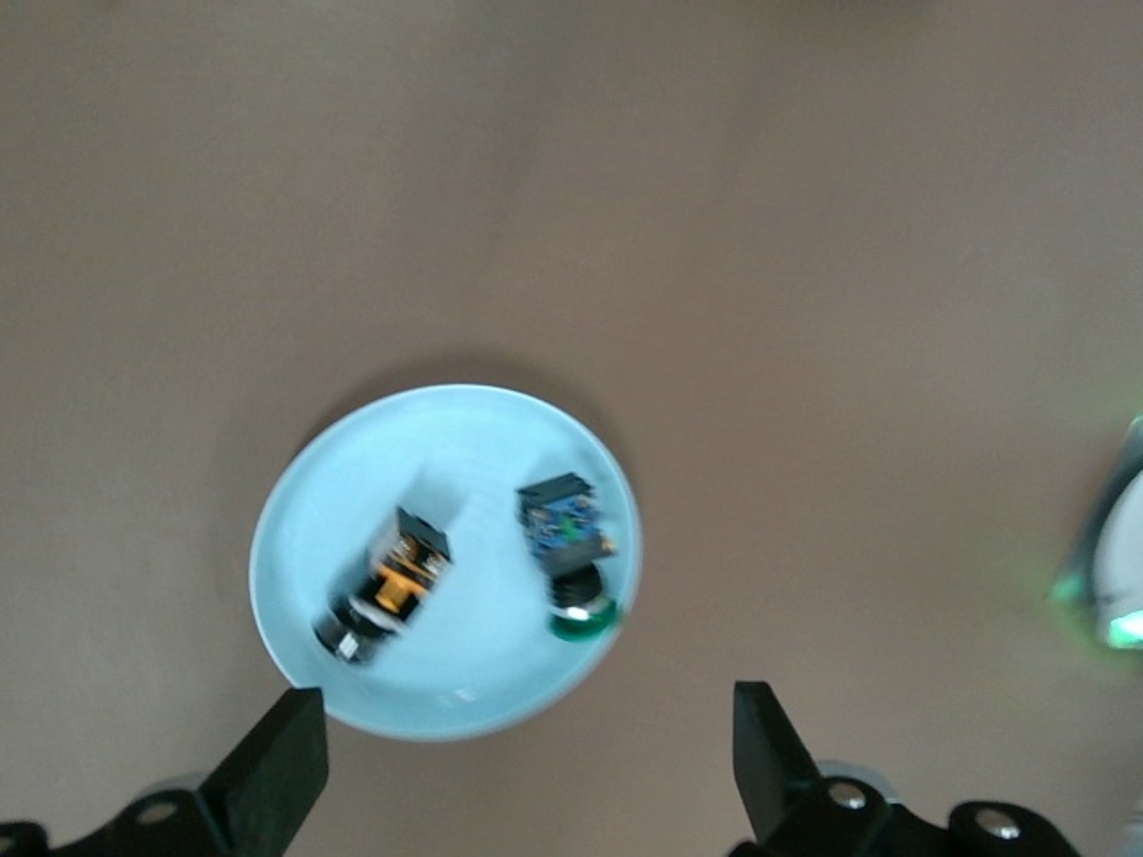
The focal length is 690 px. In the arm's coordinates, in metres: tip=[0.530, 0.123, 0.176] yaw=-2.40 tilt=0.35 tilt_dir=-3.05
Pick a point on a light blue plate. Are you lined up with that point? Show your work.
Light blue plate: at (447, 454)
Where the gripper would land: (447, 461)
Offset right in the image ≈ 0.001 m
Offset up in the image ≈ 0.004 m
Image right, in the arm's axes = (cos(yaw), sin(yaw)) = (cos(-2.40), sin(-2.40)) = (-0.737, -0.675)
Image up, in the arm's axes = (-sin(yaw), cos(yaw)) = (0.675, -0.737)
Move = offset right × image right + offset up × image up = 0.001 × (-0.737, -0.675) + 0.004 × (0.675, -0.737) = (0.002, -0.004) m
Target = tip + move = (0.530, 0.123) + (0.002, -0.004) = (0.532, 0.119) m
Length of the move = √(0.002² + (-0.004)²) = 0.004 m
Lined up (within 0.02 m)? 0.004 < 0.02, so yes
